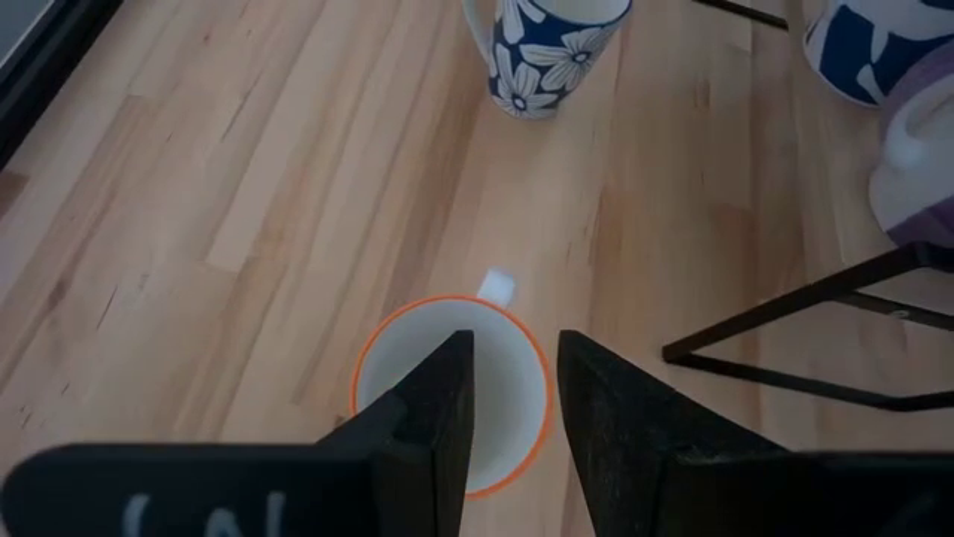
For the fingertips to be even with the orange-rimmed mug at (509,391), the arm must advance 87 millimeters.
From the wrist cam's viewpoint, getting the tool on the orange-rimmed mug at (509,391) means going down.
